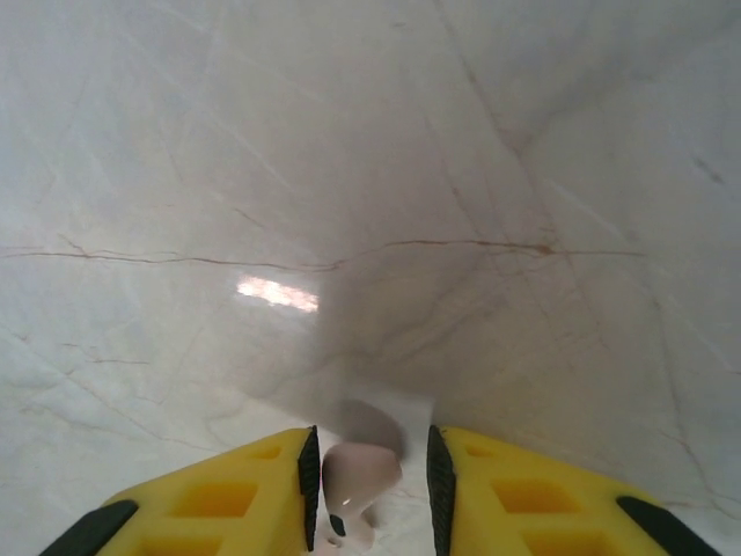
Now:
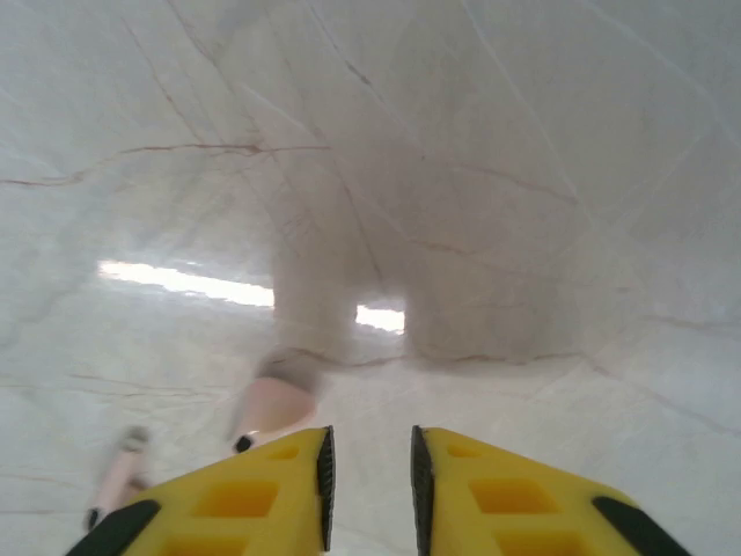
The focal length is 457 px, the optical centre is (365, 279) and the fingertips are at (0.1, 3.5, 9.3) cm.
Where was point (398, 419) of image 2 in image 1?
out of view
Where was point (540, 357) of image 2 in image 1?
out of view
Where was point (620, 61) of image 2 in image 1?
out of view
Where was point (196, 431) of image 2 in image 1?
[401, 533]
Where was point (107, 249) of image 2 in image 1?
[351, 339]
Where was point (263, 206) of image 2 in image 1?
[541, 313]
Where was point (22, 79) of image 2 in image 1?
[304, 169]
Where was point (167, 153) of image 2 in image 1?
[439, 248]
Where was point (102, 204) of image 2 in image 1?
[356, 294]
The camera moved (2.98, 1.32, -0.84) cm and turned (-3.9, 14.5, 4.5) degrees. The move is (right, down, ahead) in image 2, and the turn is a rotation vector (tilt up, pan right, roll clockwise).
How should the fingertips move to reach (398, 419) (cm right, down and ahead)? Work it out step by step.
In image 1: out of view, so can't triangulate
Estimated depth: about 11.4 cm
Right of the camera = (x - centre x) * depth / focal length = (398 - 365) * 11.4 / 457 = 0.8 cm
Down from the camera = (y - centre y) * depth / focal length = (419 - 279) * 11.4 / 457 = 3.5 cm
From the fingertips = (right, down, depth) - fingertips = (0.8, 3.5, 11.4) - (0.1, 3.5, 9.3) = (0.7, 0.0, 2.1) cm
Would closing now pinch that exact spot? no
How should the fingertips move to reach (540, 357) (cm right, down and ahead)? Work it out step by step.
In image 1: out of view, so can't triangulate
Estimated depth: about 10.4 cm
Right of the camera = (x - centre x) * depth / focal length = (540 - 365) * 10.4 / 457 = 4.0 cm
Down from the camera = (y - centre y) * depth / focal length = (357 - 279) * 10.4 / 457 = 1.8 cm
From the fingertips = (right, down, depth) - fingertips = (4.0, 1.8, 10.4) - (0.1, 3.5, 9.3) = (3.9, -1.7, 1.1) cm
Would closing now pinch that exact spot? no
